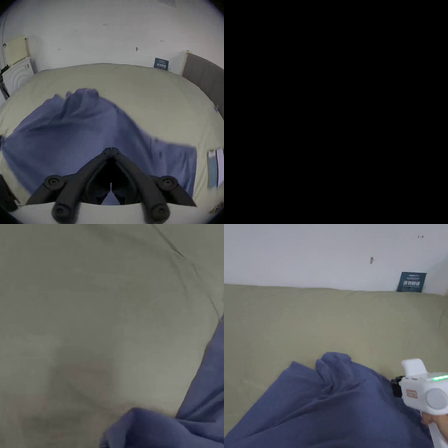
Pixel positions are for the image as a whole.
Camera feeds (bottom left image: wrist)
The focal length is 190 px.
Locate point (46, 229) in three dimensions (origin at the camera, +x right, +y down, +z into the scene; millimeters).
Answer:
(-112, -189, 298)

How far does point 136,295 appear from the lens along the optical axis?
0.677ft

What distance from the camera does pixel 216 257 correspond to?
34.5cm

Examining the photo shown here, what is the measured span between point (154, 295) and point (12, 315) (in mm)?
147

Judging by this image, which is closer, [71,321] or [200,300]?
[71,321]

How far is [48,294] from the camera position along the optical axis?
190mm

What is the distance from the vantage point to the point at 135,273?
0.23 metres

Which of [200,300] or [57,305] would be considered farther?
[200,300]

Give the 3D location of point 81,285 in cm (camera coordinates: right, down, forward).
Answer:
(-3.3, -5.5, 20.4)

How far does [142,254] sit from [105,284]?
0.343 ft

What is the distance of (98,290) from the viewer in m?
0.20

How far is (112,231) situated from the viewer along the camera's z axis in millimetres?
317

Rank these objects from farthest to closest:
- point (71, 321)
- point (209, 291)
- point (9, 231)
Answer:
1. point (9, 231)
2. point (209, 291)
3. point (71, 321)

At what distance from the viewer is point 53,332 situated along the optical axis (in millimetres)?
161

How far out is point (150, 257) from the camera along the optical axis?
27.0 cm

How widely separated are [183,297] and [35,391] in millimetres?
188

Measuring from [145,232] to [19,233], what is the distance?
0.736ft

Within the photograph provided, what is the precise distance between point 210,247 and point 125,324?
1.131ft

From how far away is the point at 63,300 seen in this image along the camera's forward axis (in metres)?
0.19

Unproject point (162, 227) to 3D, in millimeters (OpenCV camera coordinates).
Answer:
(110, -251, 394)

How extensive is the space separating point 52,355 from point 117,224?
314 millimetres

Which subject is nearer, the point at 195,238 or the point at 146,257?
the point at 146,257

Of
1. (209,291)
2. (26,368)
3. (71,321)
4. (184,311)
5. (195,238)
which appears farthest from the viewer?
(195,238)
